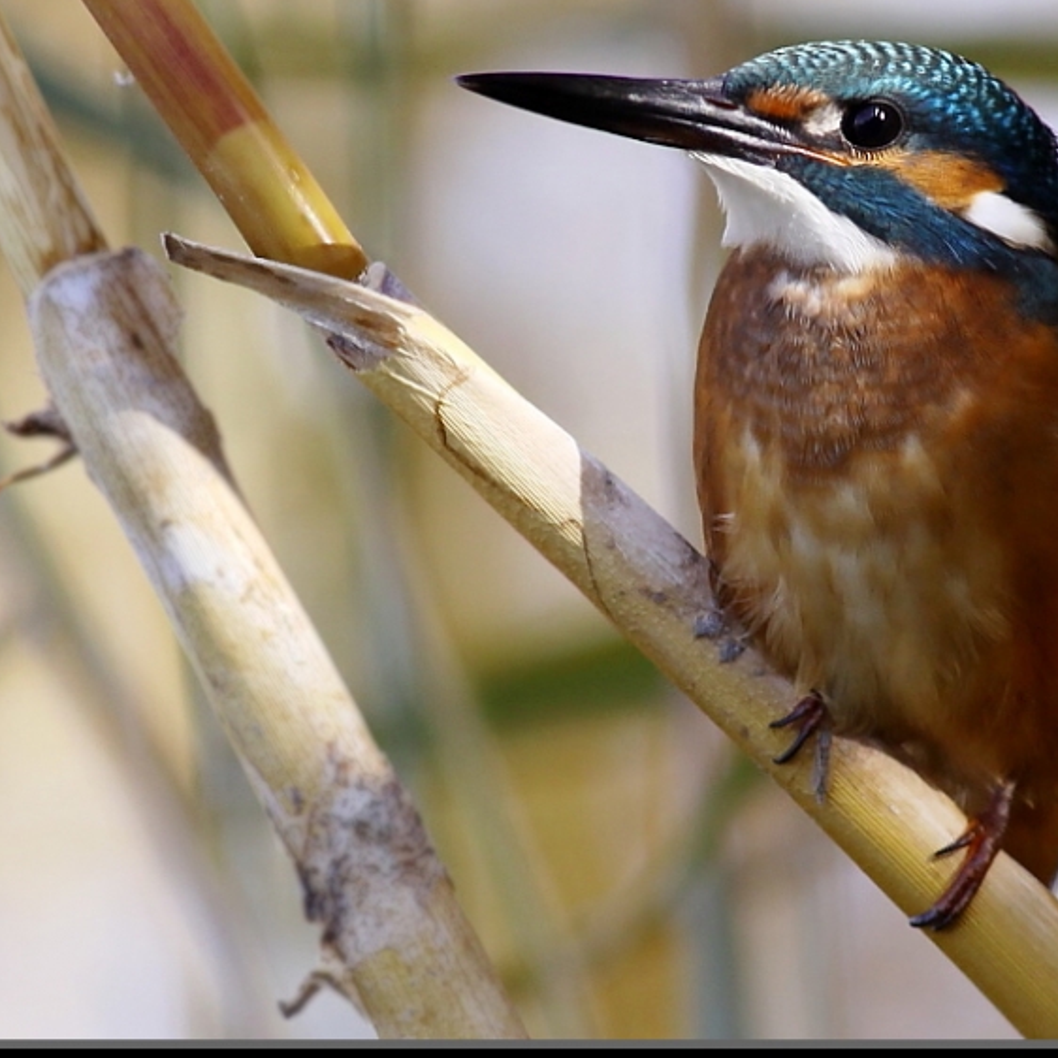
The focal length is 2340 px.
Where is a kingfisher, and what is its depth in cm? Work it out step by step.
Location: (912, 426)
Edge pixels: (791, 49), (1055, 878)
Span in the image = √((1055 - 791)² + (878 - 49)²) = 870 px
Real span ≈ 11.3 cm
Distance = focal length · real span / span in the image = 2340 · 11.3 / 870 = 30.4 cm
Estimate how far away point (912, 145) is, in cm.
30.9
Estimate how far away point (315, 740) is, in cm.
24.7
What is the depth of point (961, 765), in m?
0.316
